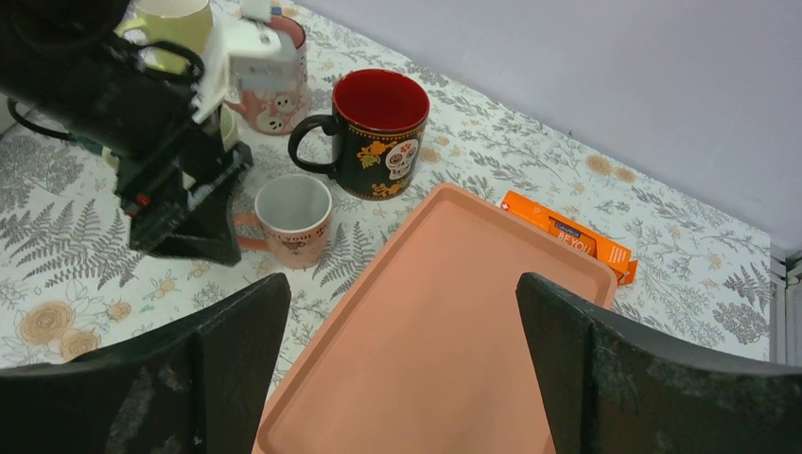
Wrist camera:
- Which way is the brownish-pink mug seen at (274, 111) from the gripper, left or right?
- left
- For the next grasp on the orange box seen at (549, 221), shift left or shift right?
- right
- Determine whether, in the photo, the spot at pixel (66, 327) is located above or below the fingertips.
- below
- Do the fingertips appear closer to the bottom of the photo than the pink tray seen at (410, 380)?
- no
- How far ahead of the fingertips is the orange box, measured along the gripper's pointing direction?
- approx. 0.23 m
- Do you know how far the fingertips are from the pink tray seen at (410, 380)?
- approx. 0.25 m
